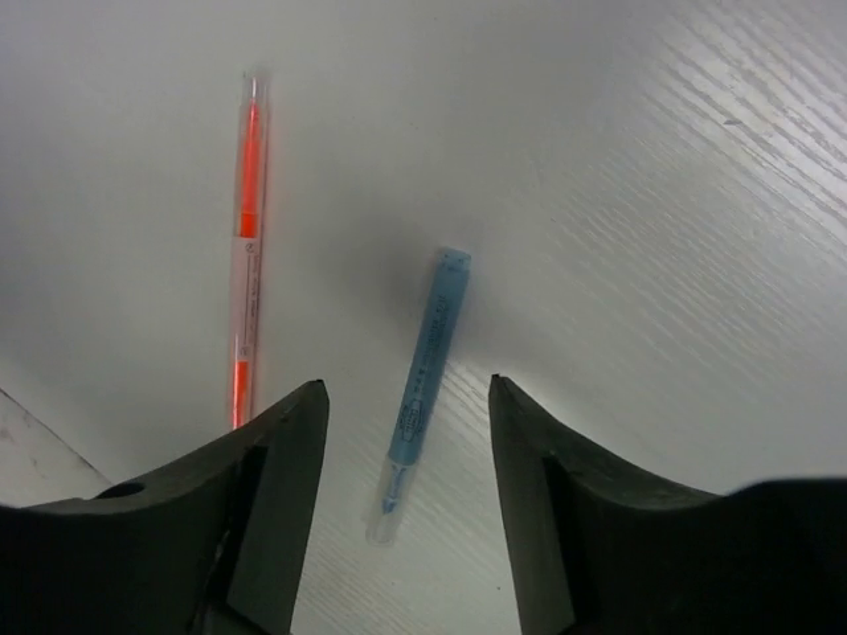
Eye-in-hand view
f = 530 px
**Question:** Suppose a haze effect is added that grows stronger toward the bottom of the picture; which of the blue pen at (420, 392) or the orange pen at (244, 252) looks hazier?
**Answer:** the blue pen

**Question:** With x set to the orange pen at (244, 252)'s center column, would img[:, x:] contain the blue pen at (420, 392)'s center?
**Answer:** yes

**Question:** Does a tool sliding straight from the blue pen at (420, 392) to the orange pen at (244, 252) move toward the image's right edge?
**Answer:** no

